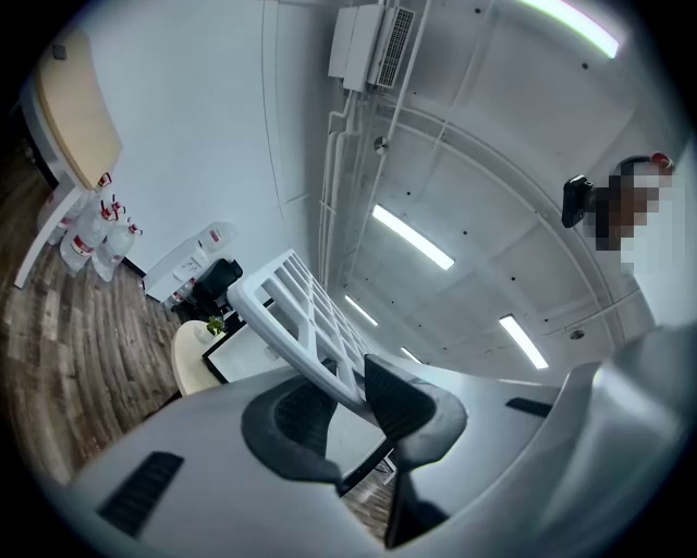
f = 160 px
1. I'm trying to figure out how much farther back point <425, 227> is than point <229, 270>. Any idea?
1.2 feet
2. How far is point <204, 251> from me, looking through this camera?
5.4 feet
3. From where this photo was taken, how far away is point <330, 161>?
6.5 feet
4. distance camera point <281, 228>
9.2 feet
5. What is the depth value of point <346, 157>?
7.0 feet
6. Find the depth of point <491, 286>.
7.6 feet
